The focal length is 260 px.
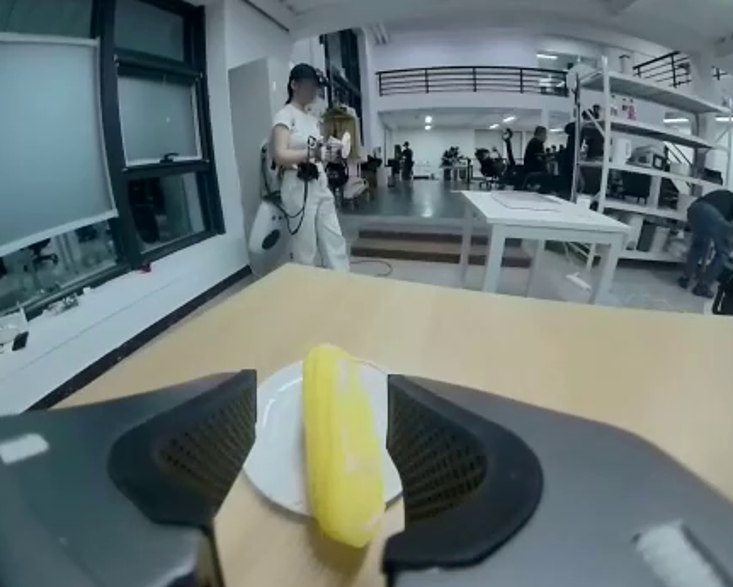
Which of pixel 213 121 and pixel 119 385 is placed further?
pixel 213 121

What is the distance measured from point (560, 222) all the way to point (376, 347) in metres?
0.912

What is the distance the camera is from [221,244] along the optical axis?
1889mm

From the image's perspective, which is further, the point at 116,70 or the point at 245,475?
the point at 116,70

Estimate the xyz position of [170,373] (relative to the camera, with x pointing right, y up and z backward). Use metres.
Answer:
(-0.214, -0.099, -0.238)

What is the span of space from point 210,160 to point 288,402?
2333 mm

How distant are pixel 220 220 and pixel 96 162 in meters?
1.159

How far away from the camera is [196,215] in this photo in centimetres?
197.0

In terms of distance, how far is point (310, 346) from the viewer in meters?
0.304

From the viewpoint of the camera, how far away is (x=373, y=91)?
177.45 inches

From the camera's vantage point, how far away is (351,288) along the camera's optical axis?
43.5cm

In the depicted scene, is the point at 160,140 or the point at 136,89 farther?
the point at 160,140

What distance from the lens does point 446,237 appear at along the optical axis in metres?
2.748

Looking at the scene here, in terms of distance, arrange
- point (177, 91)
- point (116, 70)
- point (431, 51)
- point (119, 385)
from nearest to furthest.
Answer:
point (119, 385)
point (116, 70)
point (177, 91)
point (431, 51)

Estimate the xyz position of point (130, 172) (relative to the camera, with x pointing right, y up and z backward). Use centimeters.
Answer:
(-153.2, 73.9, -111.9)

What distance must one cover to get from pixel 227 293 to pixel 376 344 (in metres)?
1.947

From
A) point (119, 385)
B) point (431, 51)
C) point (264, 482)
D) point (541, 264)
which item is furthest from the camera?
point (431, 51)

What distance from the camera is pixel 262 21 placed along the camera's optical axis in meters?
1.518

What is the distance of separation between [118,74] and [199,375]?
83.96 inches

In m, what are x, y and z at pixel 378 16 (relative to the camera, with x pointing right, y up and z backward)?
(0.253, 2.886, -1.784)

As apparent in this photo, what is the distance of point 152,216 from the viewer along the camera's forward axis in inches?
59.87

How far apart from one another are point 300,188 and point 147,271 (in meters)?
1.208

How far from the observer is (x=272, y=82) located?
1.425 m
